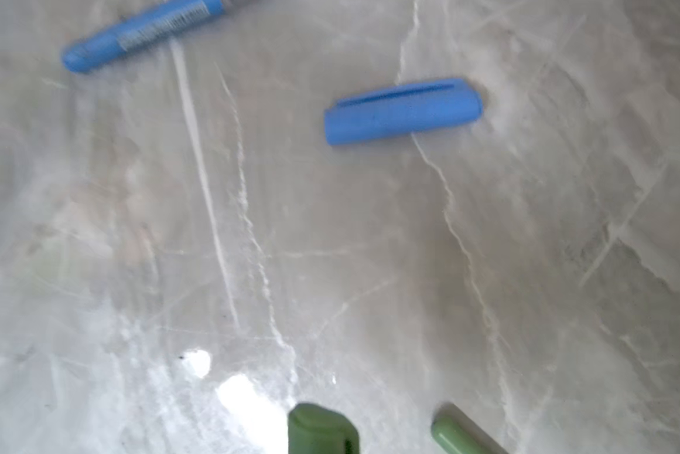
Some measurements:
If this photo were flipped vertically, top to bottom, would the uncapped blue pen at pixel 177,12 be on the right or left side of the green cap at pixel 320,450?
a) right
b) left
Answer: b) left
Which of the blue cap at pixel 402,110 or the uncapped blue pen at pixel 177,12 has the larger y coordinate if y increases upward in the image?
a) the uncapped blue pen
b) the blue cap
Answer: a) the uncapped blue pen
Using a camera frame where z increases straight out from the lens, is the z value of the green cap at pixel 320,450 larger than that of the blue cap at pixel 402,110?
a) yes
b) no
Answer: b) no
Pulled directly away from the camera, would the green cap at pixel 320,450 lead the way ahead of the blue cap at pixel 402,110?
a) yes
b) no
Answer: b) no
